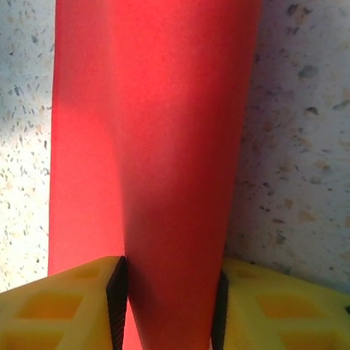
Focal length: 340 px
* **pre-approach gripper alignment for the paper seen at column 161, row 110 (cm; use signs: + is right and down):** +0, -5
